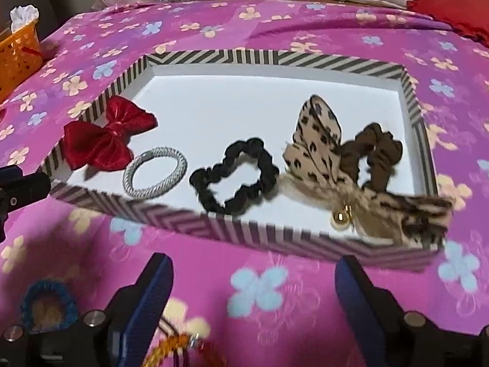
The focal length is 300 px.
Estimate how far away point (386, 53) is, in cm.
38.1
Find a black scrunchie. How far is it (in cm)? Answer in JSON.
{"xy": [204, 176], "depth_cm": 23.0}
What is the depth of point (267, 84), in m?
0.330
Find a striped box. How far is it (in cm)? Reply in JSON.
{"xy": [284, 240], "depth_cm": 17.5}
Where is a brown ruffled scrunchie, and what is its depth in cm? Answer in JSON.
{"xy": [374, 144], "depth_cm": 22.6}
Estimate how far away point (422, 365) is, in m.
0.054
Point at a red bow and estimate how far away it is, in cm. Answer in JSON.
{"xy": [87, 144], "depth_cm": 25.4}
